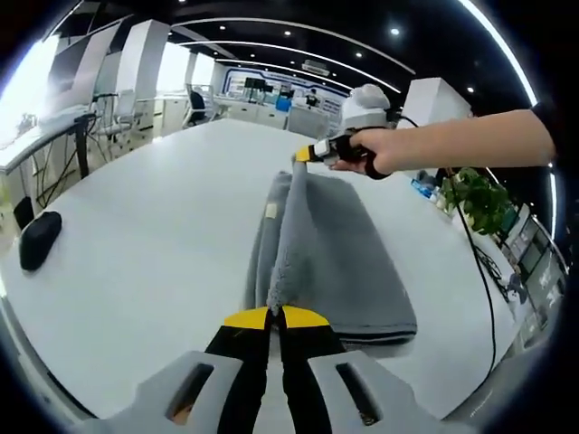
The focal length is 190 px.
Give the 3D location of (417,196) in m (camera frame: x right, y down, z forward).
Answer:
(0.602, -0.107, 0.708)

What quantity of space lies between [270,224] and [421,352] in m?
0.251

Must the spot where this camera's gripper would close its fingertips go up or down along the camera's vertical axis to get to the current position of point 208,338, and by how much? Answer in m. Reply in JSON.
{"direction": "down", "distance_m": 0.041}

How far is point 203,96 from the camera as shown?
2.035 metres

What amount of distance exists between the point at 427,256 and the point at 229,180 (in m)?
0.422

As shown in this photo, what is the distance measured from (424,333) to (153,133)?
4257mm

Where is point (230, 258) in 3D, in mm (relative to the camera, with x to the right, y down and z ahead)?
(-57, 40, 195)

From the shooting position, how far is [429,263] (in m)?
0.290

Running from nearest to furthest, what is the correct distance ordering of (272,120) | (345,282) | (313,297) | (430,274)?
(313,297)
(345,282)
(430,274)
(272,120)

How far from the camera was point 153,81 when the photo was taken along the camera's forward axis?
2.592 m

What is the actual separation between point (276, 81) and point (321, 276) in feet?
22.138

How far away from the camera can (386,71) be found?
309.3cm

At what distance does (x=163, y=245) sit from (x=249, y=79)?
20.254ft

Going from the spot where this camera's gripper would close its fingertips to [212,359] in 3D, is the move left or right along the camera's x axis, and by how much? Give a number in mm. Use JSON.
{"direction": "left", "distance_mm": 23}

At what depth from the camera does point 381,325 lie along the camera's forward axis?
15.2 cm

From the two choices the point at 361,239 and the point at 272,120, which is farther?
the point at 272,120

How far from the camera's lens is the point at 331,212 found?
0.319 meters

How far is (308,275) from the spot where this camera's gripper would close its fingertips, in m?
0.078

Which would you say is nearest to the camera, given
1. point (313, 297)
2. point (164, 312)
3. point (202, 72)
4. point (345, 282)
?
point (164, 312)

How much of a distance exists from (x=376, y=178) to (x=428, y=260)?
8.30 inches

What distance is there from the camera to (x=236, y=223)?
24.2 cm

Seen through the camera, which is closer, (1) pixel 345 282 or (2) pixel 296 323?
(2) pixel 296 323

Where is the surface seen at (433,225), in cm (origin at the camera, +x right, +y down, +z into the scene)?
(47.8, 1.6, 47.5)

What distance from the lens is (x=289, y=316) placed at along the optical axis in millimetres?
92

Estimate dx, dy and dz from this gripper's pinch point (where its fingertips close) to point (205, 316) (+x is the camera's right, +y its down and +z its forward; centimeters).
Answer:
(-6.2, 2.8, 1.0)

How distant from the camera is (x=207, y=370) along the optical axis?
4.7 centimetres

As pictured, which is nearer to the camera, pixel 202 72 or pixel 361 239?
pixel 361 239
